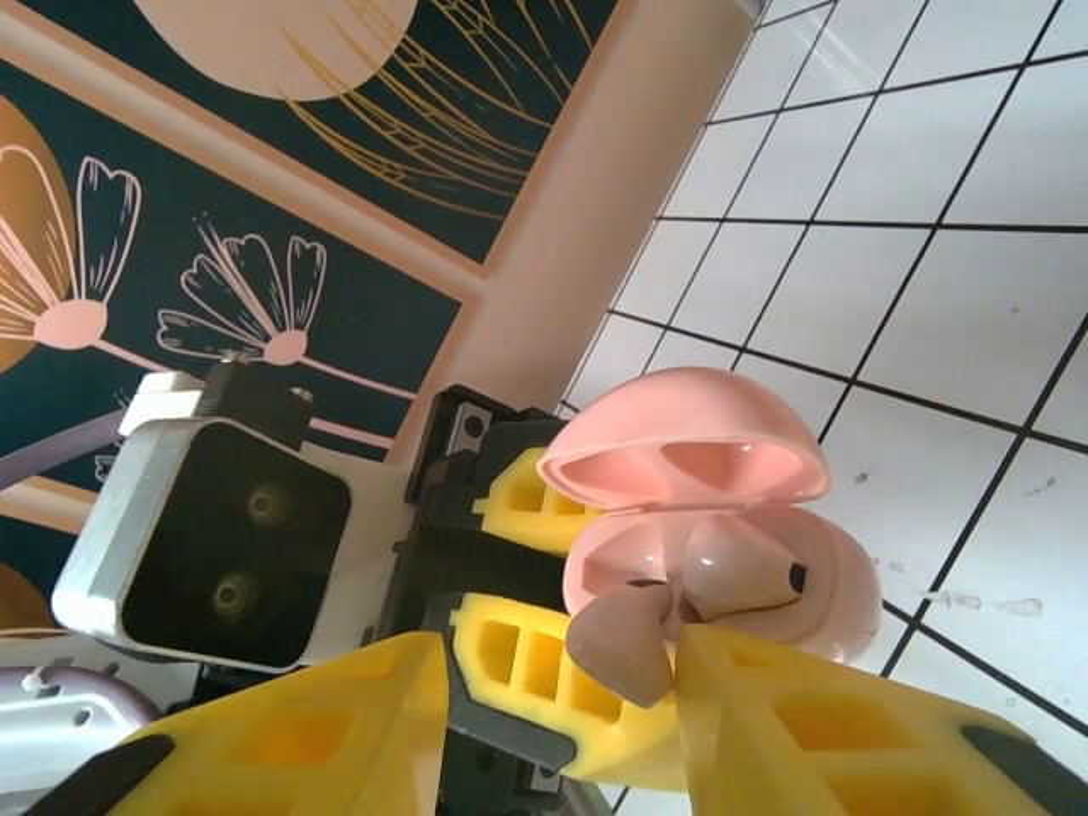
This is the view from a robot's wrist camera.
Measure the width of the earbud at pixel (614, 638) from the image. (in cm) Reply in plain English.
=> Close to 1.3 centimeters.
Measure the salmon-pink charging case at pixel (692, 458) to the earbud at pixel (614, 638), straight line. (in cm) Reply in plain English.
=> Straight line: 2.9 centimeters.
